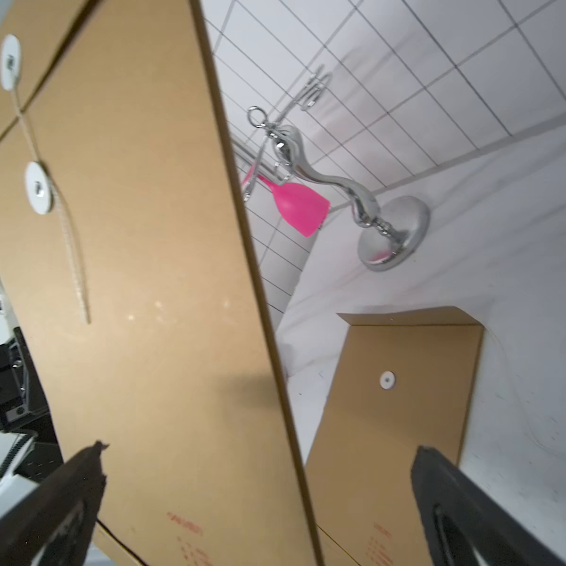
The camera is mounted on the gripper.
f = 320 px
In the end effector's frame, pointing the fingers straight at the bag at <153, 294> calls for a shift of 43 mm left and 28 mm up.
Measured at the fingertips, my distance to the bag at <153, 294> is 70 mm.
